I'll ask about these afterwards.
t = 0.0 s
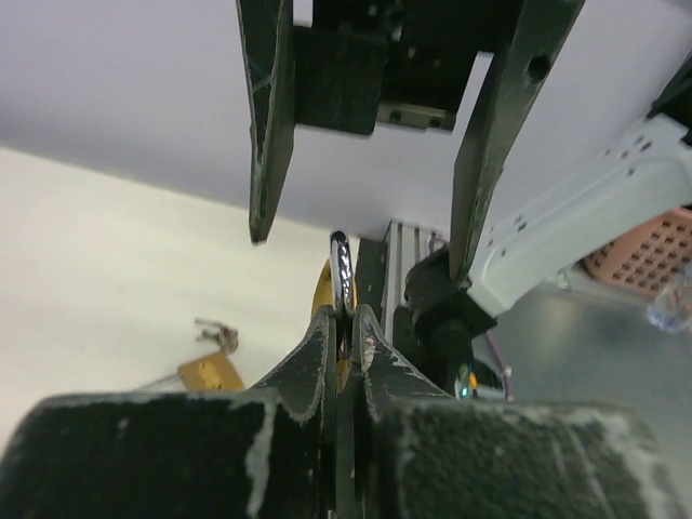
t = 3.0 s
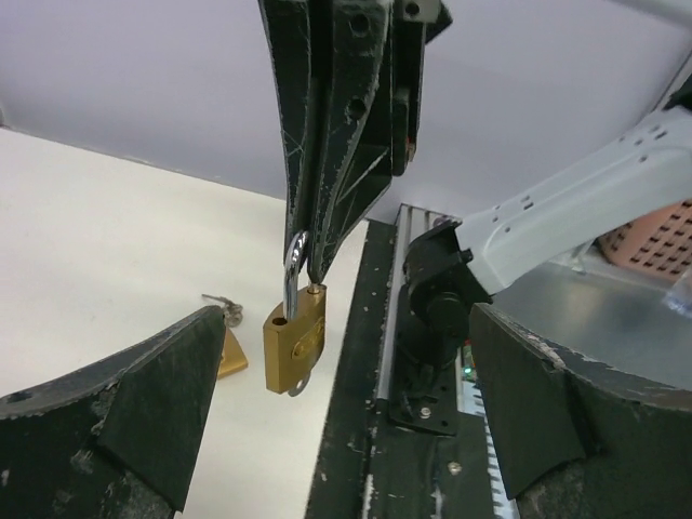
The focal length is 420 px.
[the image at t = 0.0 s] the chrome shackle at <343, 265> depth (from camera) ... 13.0cm
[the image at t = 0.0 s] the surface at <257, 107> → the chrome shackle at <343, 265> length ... 7.0cm
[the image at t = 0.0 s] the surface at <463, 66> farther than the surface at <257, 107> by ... 2.8cm
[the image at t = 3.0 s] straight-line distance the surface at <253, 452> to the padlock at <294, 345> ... 20.9cm
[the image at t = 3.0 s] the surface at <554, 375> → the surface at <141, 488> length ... 9.0cm
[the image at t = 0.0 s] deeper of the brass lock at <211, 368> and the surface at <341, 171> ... the surface at <341, 171>
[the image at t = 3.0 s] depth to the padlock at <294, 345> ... 19.7cm
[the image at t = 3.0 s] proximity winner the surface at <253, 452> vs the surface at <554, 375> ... the surface at <554, 375>
